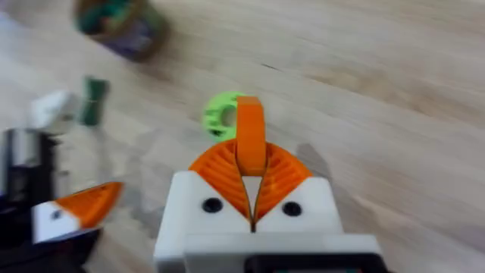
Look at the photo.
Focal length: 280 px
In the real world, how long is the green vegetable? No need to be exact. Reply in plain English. Around 10 cm, longest side.
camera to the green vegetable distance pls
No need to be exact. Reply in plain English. I'd say 57 cm.
